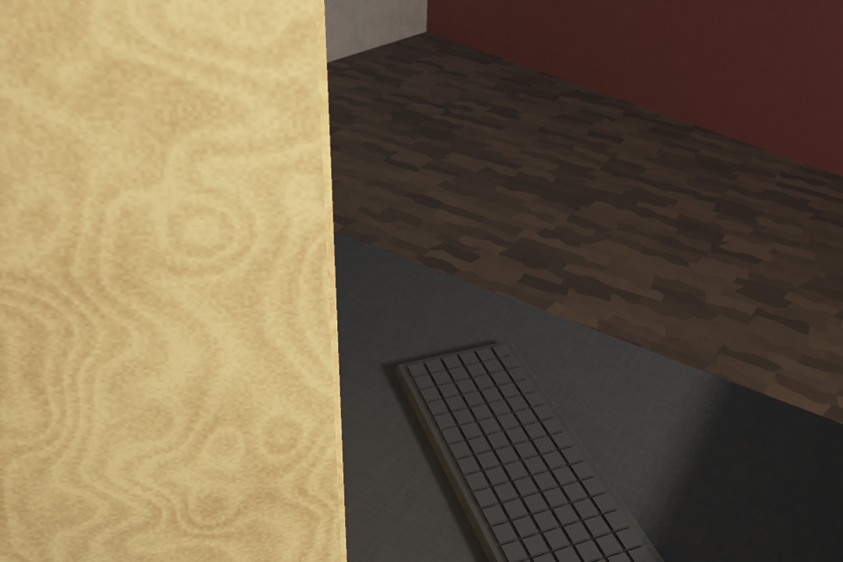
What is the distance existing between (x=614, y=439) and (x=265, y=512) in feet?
1.381

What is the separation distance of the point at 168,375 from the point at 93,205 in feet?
0.311

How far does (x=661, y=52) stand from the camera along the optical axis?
3615 millimetres

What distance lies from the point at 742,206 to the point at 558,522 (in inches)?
105.07

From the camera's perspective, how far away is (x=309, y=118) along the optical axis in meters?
0.315

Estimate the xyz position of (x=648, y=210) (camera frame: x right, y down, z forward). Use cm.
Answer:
(85.3, -26.6, 300.4)

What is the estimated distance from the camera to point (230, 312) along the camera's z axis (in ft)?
1.187

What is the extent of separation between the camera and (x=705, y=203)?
3061mm

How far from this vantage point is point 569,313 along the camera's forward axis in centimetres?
247.1

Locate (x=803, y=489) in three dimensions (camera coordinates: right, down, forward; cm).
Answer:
(34.5, 18.9, 72.3)

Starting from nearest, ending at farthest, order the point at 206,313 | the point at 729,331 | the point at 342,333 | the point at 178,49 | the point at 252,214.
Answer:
the point at 178,49, the point at 252,214, the point at 206,313, the point at 342,333, the point at 729,331

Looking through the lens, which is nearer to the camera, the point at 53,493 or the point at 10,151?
the point at 10,151

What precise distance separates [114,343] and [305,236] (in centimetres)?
10.1

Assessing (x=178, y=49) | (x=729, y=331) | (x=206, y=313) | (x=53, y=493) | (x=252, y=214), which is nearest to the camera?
(x=178, y=49)

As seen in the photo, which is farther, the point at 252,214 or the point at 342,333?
the point at 342,333

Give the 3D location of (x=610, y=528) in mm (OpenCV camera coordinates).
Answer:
(157, 206, 665)

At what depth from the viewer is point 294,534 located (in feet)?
1.512

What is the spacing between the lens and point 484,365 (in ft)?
2.701

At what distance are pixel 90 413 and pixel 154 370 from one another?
4.0 cm

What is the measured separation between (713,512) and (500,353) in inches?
10.02

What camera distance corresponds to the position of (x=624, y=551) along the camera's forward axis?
0.648 metres

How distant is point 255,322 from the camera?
368 millimetres

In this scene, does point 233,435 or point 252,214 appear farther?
point 233,435
